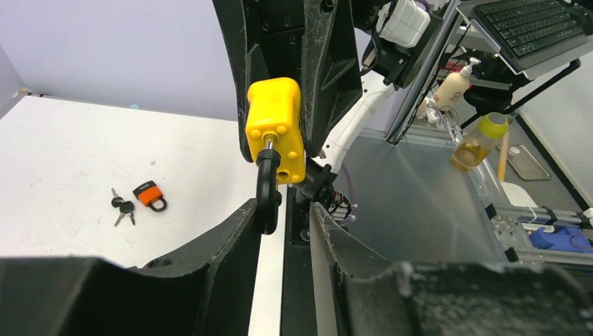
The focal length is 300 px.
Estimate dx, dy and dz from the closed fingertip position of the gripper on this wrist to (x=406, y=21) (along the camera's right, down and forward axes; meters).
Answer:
(0.164, -0.230, 0.276)

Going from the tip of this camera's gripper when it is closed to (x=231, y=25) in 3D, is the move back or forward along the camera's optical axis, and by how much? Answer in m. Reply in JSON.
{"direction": "forward", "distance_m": 0.031}

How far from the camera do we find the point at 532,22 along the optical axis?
1.911 ft

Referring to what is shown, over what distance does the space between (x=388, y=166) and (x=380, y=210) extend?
154mm

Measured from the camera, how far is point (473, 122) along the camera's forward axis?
1.573 m

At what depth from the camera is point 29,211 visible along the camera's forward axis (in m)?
0.583

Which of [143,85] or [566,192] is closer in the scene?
[143,85]

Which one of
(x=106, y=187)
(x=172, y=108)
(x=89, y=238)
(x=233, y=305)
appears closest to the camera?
(x=233, y=305)

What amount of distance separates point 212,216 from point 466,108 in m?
1.436

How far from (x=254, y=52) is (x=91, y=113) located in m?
0.777

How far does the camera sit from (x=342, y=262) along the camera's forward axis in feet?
0.243

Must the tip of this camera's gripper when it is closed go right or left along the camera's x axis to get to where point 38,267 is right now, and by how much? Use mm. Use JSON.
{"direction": "left", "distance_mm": 23}

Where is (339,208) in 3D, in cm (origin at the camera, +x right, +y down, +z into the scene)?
(9.9, 8.2, 66.9)

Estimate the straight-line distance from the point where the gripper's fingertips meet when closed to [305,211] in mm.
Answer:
504

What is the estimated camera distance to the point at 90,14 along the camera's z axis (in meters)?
0.679

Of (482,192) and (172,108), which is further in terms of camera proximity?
(172,108)

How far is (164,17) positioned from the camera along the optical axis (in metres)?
0.681

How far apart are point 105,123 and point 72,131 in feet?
0.238

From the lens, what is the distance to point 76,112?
766 mm

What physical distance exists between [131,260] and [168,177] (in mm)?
198

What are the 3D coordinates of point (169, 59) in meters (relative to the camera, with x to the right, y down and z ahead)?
(-0.314, -0.281, 0.756)

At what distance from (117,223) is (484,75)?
4.587 feet

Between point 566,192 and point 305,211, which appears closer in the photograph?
point 305,211

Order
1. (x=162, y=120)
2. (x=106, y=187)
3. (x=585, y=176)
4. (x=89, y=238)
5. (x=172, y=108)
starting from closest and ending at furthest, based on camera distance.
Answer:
1. (x=89, y=238)
2. (x=106, y=187)
3. (x=162, y=120)
4. (x=172, y=108)
5. (x=585, y=176)

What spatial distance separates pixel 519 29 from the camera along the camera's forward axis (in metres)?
0.555

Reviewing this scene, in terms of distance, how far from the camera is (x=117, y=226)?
0.591 metres

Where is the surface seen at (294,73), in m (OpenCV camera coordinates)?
(0.000, -0.070, 0.215)
